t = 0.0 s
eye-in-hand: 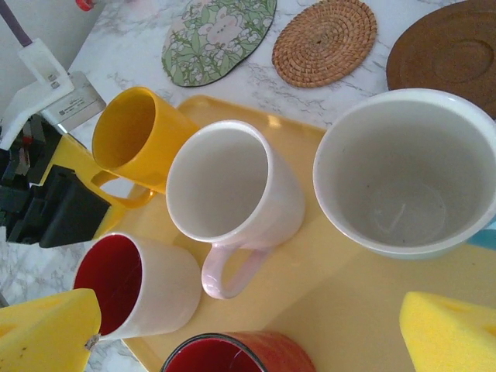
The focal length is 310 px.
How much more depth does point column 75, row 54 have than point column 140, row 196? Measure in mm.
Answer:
300 mm
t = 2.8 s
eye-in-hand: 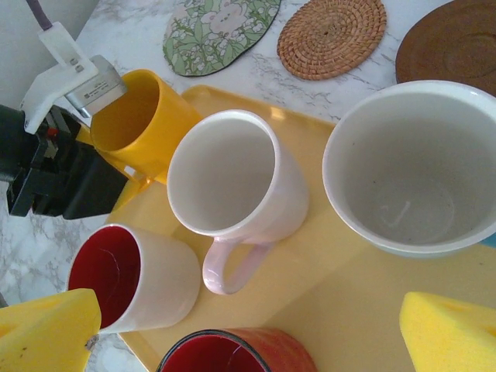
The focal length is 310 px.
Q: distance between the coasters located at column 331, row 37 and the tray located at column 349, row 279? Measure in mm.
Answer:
230 mm
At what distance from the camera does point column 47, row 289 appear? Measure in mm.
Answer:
387 mm
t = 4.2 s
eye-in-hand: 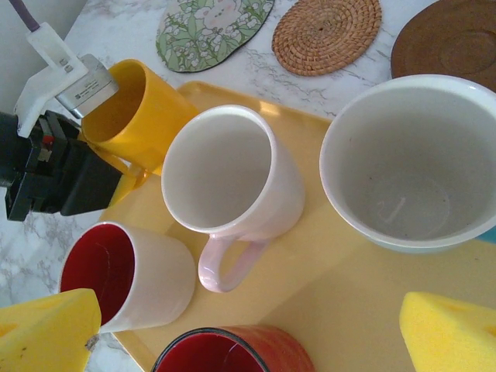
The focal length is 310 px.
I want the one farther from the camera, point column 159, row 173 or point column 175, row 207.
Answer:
Point column 159, row 173
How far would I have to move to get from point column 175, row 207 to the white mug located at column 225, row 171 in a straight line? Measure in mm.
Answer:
64 mm
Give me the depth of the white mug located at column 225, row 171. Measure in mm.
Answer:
244 mm
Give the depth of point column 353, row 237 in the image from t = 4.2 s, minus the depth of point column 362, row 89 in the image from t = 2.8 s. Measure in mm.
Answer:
-40 mm
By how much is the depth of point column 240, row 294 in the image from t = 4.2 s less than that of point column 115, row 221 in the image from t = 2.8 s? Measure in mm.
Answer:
99 mm
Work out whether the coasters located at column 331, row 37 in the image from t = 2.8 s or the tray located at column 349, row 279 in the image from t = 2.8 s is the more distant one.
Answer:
The coasters
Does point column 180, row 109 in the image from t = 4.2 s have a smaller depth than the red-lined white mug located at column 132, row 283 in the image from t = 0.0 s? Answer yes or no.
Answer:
Yes
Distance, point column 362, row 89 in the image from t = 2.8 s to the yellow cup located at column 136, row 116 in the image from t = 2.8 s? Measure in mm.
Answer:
211 mm
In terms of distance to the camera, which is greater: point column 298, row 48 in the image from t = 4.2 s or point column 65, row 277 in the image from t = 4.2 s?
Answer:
Point column 298, row 48 in the image from t = 4.2 s
